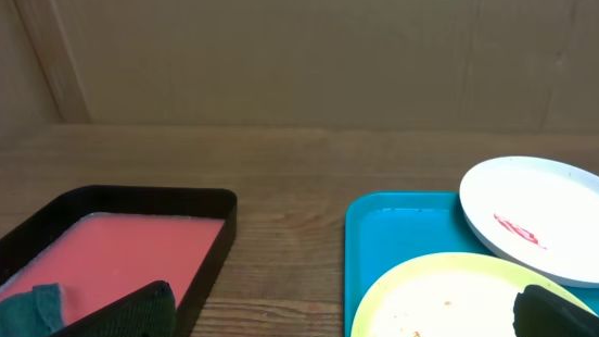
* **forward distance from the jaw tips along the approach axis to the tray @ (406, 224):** 24.9 centimeters
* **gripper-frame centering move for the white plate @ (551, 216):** Right by 22.3 centimeters and down by 13.4 centimeters
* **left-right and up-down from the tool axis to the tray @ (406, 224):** Right by 6.5 centimeters and down by 14.3 centimeters
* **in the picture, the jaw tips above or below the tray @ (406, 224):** Below
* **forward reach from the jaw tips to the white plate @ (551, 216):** 25.2 centimeters
